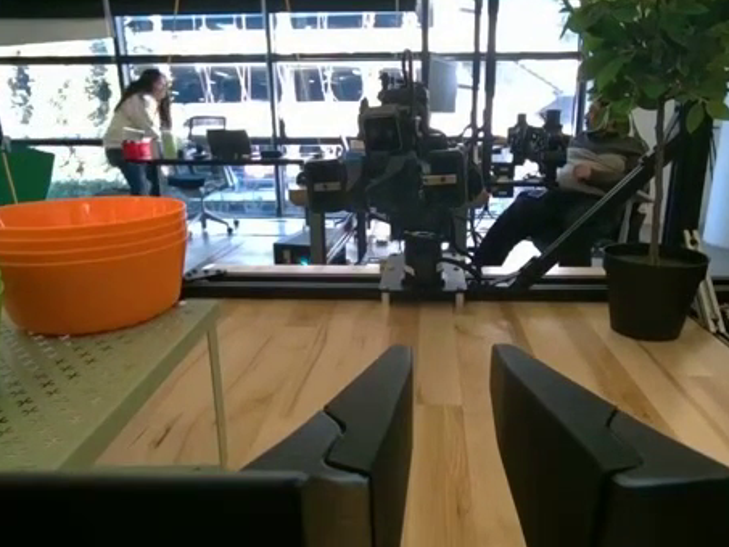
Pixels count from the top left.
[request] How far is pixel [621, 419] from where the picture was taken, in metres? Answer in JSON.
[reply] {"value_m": 0.07}
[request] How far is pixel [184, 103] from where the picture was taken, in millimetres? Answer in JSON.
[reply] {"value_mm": 4296}
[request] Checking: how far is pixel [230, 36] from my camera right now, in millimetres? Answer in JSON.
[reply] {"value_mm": 4153}
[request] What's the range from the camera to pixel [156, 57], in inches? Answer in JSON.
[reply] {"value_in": 167}
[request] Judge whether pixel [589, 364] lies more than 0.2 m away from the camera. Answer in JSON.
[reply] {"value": true}
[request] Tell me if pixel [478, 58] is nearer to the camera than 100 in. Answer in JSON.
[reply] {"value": false}
